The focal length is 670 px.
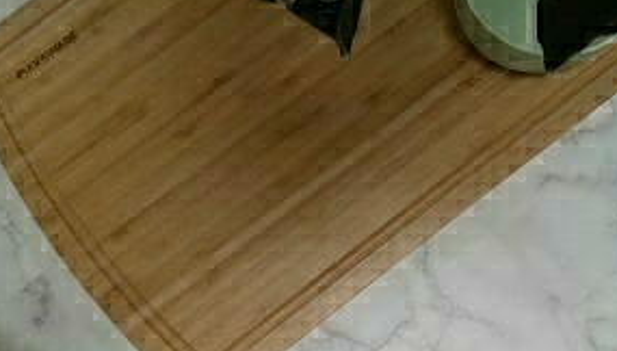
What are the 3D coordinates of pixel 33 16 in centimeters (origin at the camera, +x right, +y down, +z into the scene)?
(-19.4, -11.2, 47.6)

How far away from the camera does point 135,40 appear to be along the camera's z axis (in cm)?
46.6

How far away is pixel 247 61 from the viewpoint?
18.04 inches

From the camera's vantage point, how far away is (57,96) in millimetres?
463

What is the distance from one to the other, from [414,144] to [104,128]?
21.0 centimetres

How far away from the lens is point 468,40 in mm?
451

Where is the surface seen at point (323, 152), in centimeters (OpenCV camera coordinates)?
(1.0, -1.5, 44.6)

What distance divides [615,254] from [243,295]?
0.249 meters

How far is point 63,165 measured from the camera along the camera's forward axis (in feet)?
1.490

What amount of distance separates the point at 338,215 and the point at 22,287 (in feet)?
0.725

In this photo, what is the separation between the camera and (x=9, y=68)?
469mm

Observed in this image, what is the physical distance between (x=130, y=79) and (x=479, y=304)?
11.07 inches

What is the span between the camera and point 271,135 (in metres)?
0.450

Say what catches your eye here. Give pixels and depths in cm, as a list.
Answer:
- cutting board (284, 159): 44.7 cm

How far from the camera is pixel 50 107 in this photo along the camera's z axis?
1.515ft
